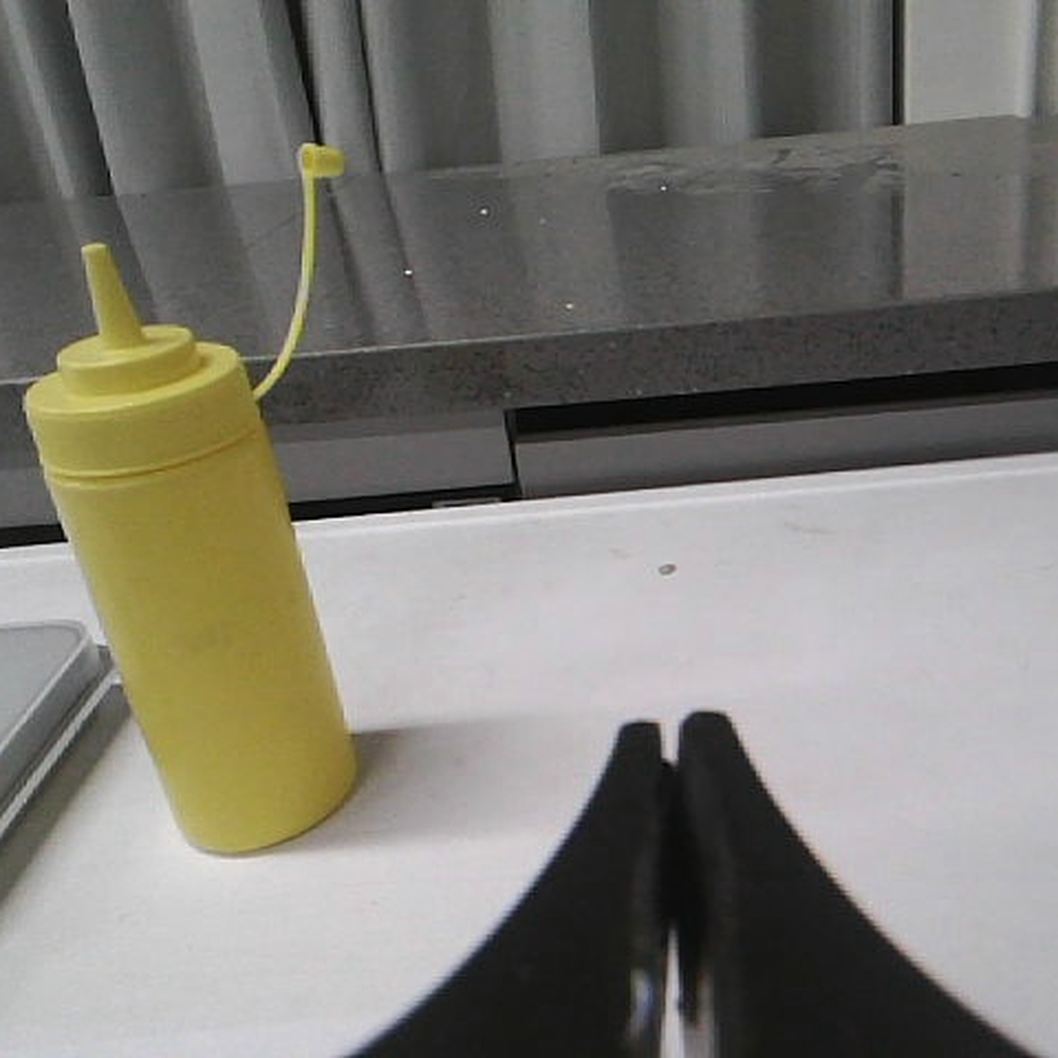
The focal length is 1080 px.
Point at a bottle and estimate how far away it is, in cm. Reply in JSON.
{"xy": [162, 474], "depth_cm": 30.9}
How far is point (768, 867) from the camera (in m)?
0.083
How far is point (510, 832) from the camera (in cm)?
37.2
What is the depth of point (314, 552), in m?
0.572
